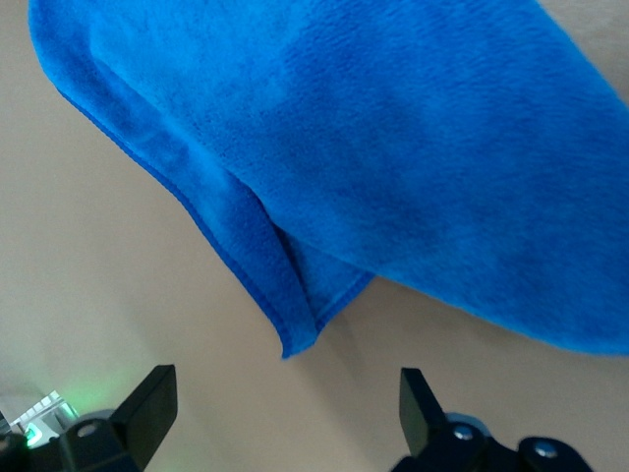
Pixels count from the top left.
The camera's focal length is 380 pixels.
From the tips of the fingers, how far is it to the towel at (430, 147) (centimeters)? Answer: I'd put it at 11.3cm.
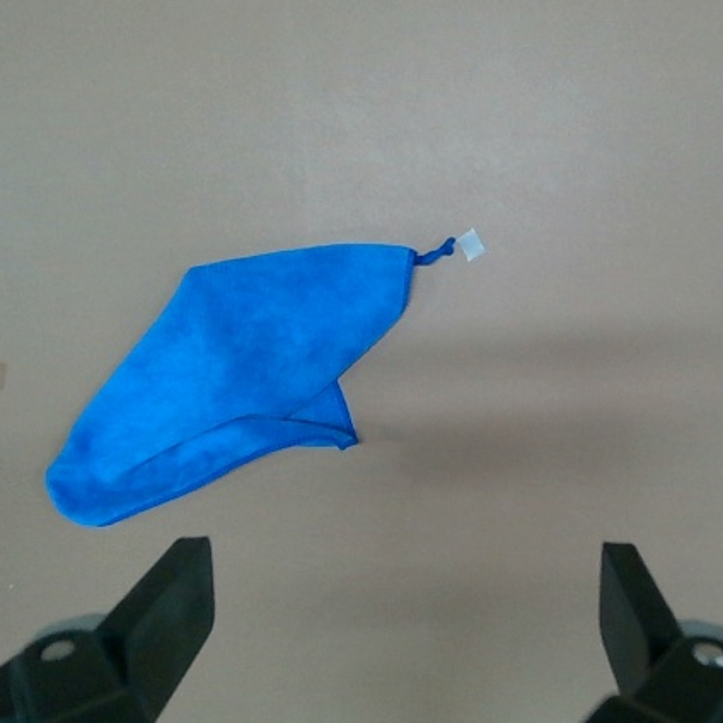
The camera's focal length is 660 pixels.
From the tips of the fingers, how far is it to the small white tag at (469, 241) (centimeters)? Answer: I'd put it at 39.6cm.
